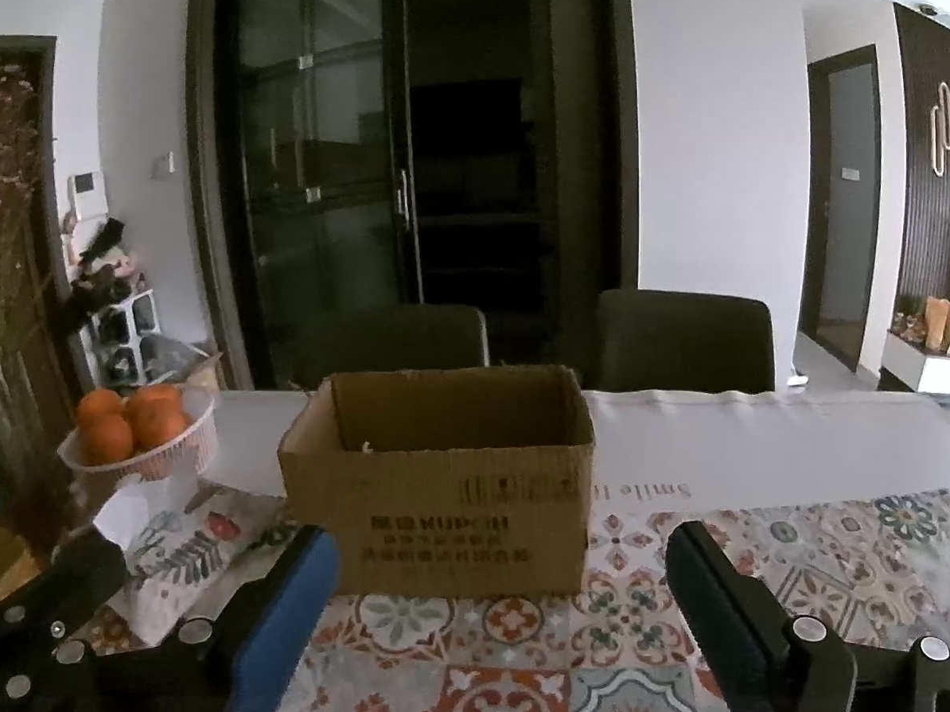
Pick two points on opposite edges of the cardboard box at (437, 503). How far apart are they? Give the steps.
Actual span ≈ 20.2 cm
Opposite edges: (432, 371), (442, 595)
Span in the image = √((442 − 432)² + (595 − 371)²) = 224 px
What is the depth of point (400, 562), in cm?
37.1
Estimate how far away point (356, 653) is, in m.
0.337
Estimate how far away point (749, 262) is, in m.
1.398
